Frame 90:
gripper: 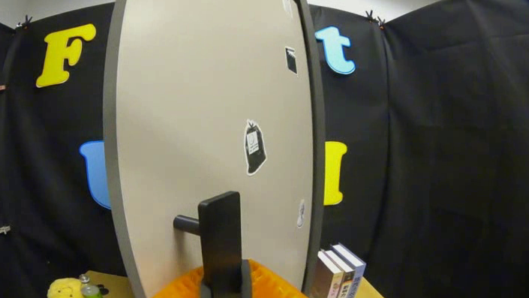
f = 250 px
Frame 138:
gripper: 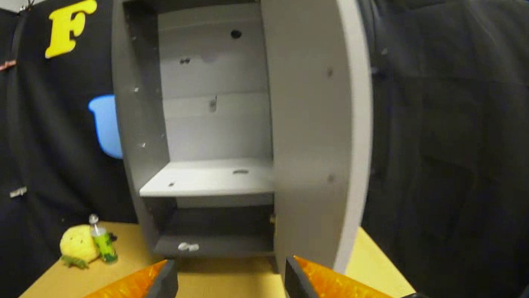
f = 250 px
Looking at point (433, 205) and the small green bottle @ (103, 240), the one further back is point (433, 205).
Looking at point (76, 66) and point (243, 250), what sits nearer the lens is point (243, 250).
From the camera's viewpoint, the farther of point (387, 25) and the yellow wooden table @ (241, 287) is point (387, 25).
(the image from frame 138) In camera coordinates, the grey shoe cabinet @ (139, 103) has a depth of 56.8cm.
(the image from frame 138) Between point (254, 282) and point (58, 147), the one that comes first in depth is point (254, 282).
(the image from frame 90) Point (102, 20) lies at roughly 71.1cm from the camera.
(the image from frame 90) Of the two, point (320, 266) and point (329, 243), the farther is point (329, 243).
